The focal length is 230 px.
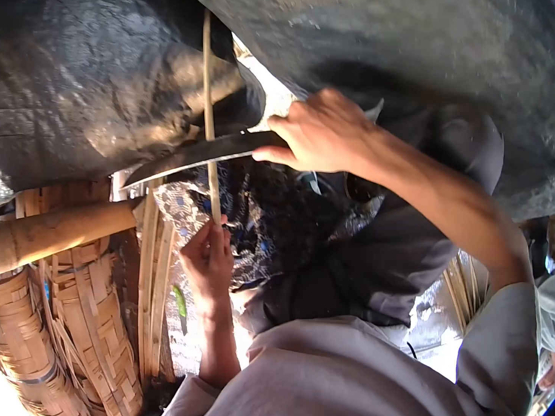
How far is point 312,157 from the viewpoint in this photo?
0.772ft

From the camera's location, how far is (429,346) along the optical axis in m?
0.51

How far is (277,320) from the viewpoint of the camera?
0.38 meters

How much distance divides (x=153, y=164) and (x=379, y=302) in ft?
1.42

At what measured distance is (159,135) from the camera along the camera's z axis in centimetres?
42.2

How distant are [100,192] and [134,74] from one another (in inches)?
15.98

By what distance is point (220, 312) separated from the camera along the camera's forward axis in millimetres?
271

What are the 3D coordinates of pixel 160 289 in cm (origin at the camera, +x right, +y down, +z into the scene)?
(-33.3, 23.9, 58.0)

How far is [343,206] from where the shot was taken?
503 mm

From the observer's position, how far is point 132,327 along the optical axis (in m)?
0.66

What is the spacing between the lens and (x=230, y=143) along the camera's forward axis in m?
0.29

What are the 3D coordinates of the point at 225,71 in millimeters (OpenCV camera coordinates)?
(-100, -273, 398)

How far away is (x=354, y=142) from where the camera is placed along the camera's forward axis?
207 mm

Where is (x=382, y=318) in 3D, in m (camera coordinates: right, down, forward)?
(0.192, 0.198, 0.354)

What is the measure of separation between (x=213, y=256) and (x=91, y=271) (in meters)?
0.46
